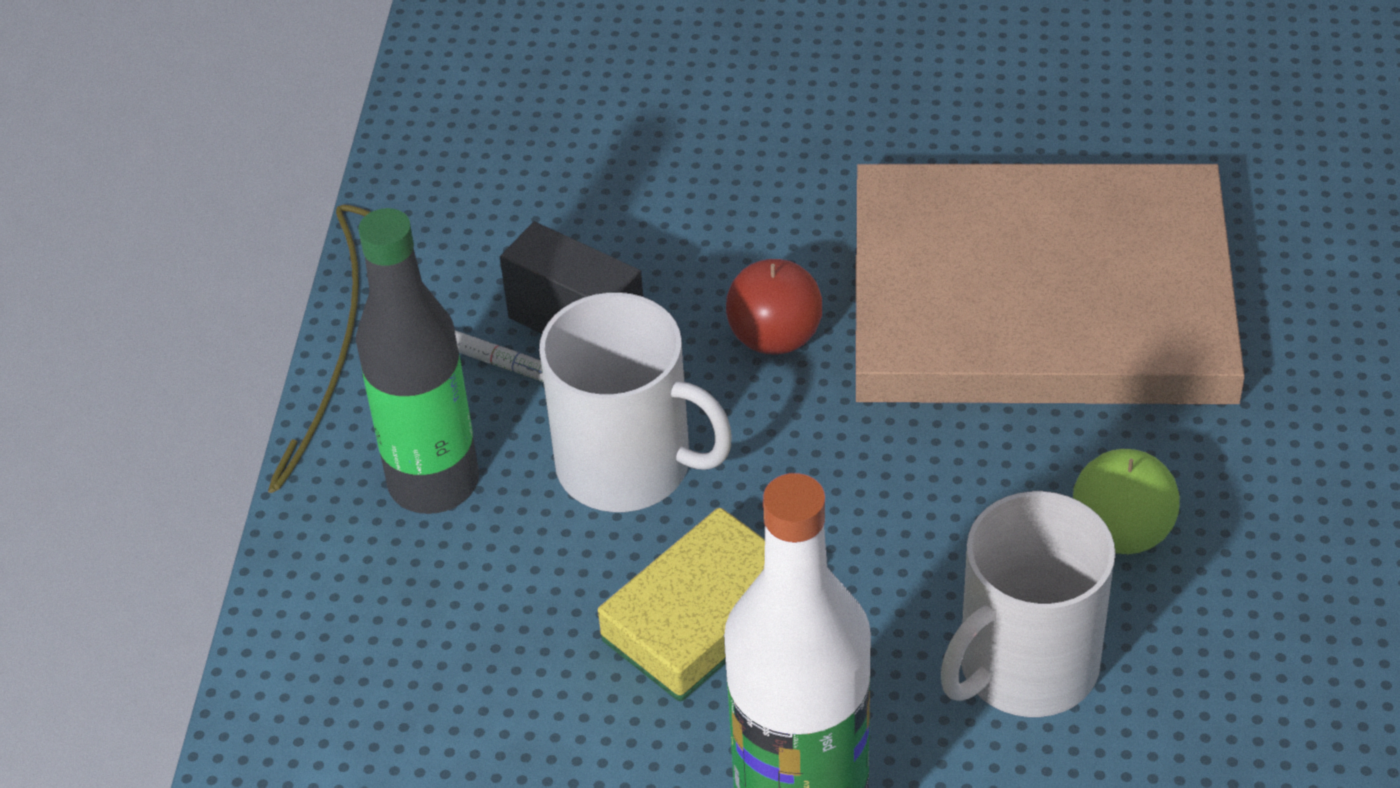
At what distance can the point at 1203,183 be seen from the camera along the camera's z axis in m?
1.761

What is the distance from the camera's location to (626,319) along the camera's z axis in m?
1.619

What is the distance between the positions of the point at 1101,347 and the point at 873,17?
0.389 metres

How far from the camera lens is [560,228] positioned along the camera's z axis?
5.908 ft

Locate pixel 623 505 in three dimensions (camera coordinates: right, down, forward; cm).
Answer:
(-4.9, 7.1, 162.8)

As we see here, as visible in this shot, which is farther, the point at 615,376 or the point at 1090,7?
the point at 1090,7

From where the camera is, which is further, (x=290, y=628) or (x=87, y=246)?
(x=87, y=246)

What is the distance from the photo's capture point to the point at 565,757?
1515 millimetres

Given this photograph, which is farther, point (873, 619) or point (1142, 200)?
point (1142, 200)

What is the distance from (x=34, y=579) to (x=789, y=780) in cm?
145.3

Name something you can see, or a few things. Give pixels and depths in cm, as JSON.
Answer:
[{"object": "mug", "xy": [1026, 637], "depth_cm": 146.0}, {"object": "box", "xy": [1044, 285], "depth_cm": 170.5}]

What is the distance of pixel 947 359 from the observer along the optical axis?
1.666 meters

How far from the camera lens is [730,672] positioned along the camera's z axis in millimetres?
1342

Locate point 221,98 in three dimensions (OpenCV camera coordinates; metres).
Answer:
(-0.577, -0.357, 3.097)

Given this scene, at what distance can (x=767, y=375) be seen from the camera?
5.588ft

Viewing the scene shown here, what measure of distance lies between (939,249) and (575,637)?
378 millimetres

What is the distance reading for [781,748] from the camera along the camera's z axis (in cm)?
135.4

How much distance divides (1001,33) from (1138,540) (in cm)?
50.5
